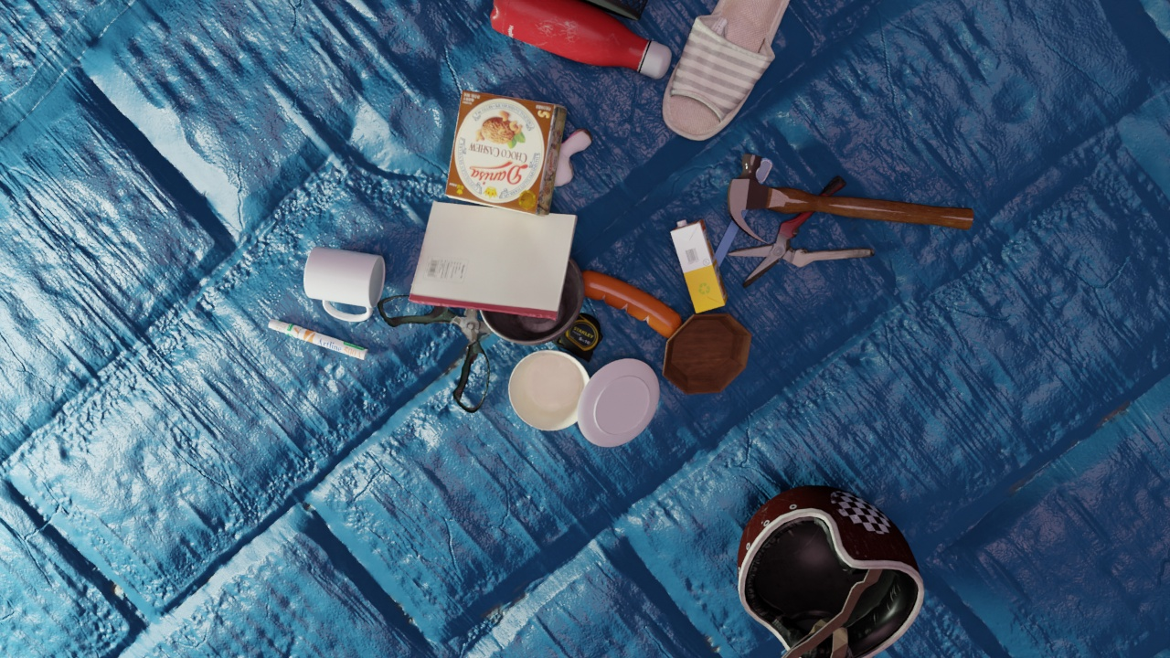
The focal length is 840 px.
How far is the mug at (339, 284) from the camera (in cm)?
118.2
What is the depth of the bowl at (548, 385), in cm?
118.8
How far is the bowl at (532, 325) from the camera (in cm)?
115.1
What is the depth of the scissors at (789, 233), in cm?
115.6
